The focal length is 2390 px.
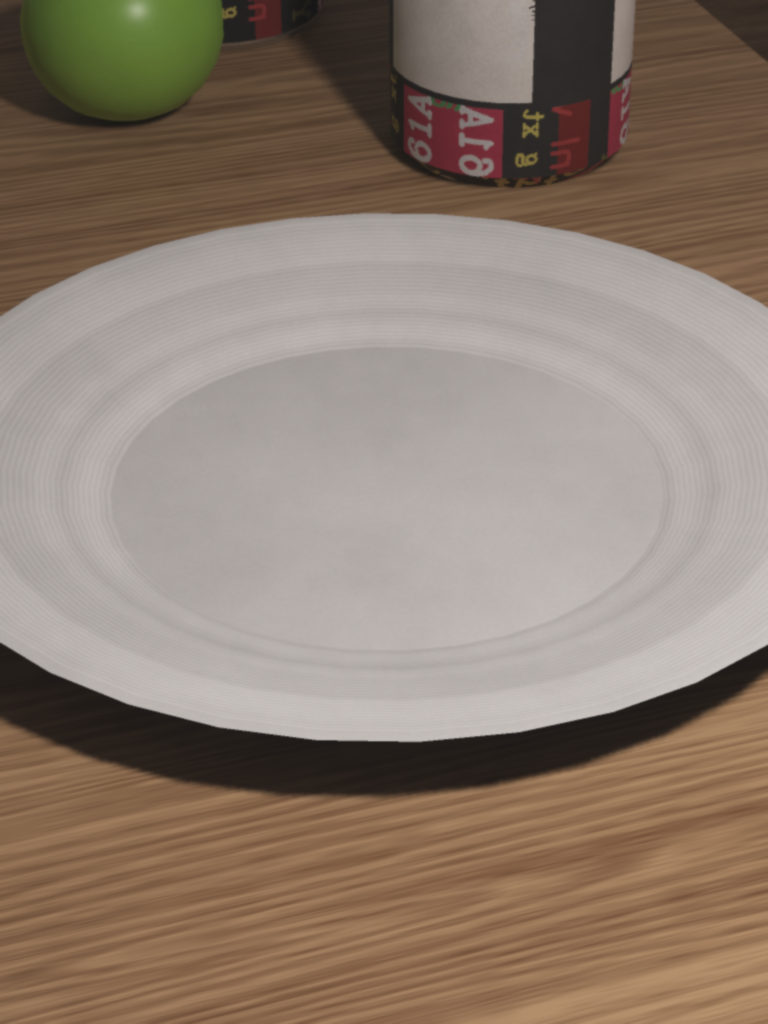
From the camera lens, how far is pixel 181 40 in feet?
2.419

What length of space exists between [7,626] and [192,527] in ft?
0.227

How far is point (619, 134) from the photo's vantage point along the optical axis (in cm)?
73.2

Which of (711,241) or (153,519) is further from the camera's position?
(711,241)

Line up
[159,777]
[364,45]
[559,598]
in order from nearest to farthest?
[159,777], [559,598], [364,45]

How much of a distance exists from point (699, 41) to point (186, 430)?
0.992 ft

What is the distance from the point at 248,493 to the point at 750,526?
12.1cm

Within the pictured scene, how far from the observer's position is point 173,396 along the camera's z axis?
0.617 m

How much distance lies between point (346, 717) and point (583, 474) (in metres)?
0.125

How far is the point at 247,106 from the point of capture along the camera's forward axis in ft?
2.551

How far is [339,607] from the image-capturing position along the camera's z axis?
540 millimetres

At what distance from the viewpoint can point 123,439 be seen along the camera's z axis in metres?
0.599

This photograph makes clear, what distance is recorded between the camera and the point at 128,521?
57.0 centimetres

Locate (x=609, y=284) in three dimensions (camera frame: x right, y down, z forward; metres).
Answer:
(0.061, -0.061, 0.644)

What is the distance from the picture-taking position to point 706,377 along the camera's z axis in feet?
1.999

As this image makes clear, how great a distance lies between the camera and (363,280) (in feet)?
2.143

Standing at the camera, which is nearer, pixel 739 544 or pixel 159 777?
pixel 159 777

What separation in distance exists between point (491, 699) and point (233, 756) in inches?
2.21

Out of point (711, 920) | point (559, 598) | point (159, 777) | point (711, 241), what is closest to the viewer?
point (711, 920)

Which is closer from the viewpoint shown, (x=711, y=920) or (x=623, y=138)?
(x=711, y=920)

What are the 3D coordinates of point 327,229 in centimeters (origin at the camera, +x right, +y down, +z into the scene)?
(-1.6, -7.9, 66.6)

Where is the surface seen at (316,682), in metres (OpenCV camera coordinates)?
(-0.014, 0.036, 0.505)

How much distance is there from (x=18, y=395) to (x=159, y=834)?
0.158 meters
